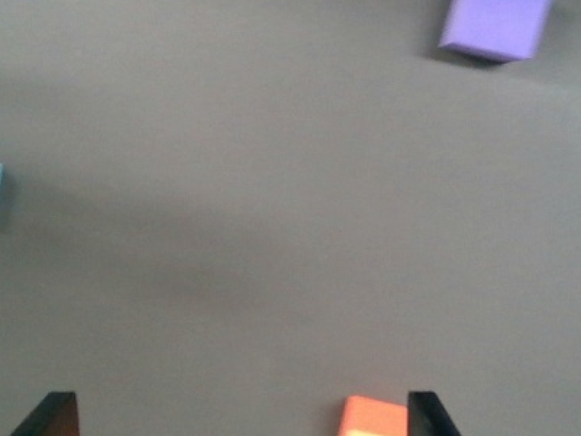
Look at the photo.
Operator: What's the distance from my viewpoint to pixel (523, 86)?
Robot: about 50.8 cm
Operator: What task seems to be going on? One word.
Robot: Grasping
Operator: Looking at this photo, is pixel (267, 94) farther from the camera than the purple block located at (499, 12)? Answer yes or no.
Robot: yes
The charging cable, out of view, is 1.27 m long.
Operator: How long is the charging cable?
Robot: 1.27 m
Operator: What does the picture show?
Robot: A plain grey surface with a purple block at the top right, an orange block at the bottom, a sliver of something blue at the left edge and dark gripper tips at the bottom.
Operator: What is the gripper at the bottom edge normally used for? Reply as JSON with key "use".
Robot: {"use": "grasping and holding objects"}
